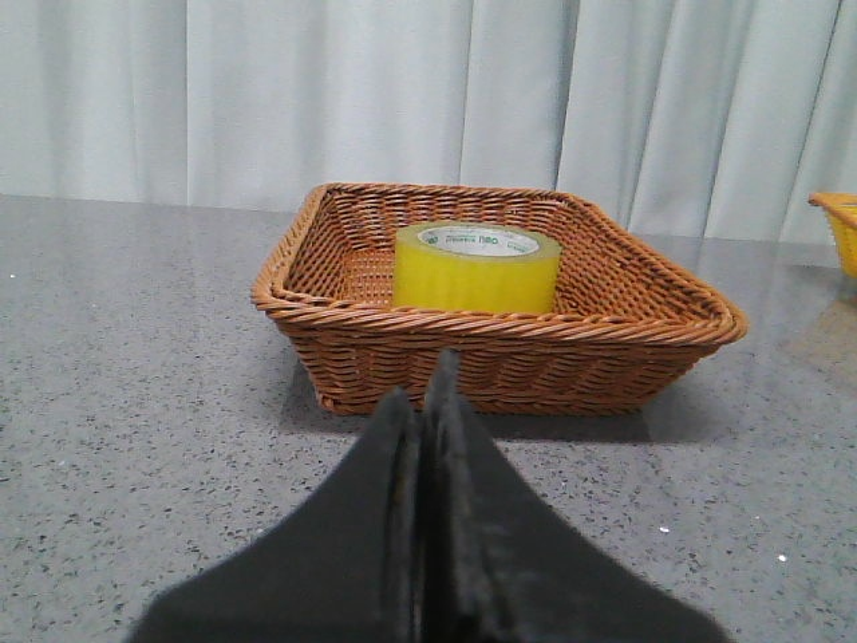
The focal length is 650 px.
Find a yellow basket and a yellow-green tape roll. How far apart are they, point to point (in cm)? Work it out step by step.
Yellow basket: pixel (837, 210), depth ≈ 59.0 cm
Yellow-green tape roll: pixel (453, 264), depth ≈ 39.4 cm
Difference in the image plane ≈ 35.3 cm
Depth difference = 59.0 - 39.4 = 19.6 cm
Total distance = √(difference in the image plane² + depth difference²) = √(35.3² + 19.6²) = 40.4 cm
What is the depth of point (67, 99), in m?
0.733
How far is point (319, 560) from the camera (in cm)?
6.6
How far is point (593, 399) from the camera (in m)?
0.338
